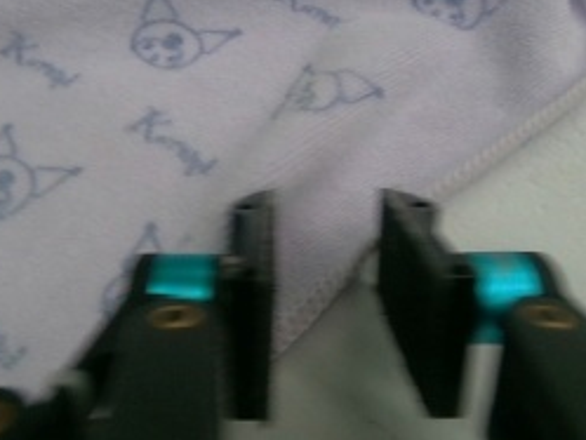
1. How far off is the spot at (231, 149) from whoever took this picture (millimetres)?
117 mm
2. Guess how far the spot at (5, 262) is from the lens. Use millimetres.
108 mm
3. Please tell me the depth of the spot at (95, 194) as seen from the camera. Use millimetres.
114 mm
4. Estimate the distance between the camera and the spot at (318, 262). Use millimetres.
98 mm
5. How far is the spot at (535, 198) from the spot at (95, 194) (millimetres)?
101 mm
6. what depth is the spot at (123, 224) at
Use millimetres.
111 mm
